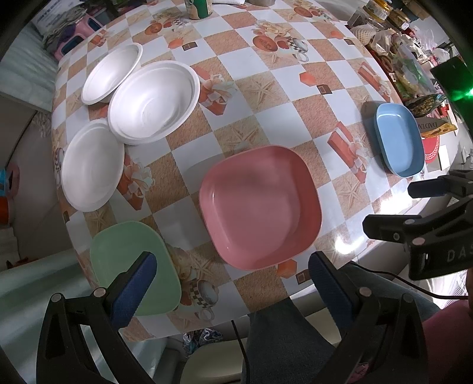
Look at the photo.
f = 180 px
compared to the white plate @ (94, 157), the pink square plate @ (260, 204) is more to the right in this shot.
With the pink square plate @ (260, 204) as the reference, the large white bowl @ (158, 97) lies to the left in the picture.
the on-screen vertical direction for getting the large white bowl @ (158, 97) to the pink square plate @ (260, 204) is down
The answer for where the white plate @ (94, 157) is vertically in the image relative to the large white bowl @ (158, 97) is down.
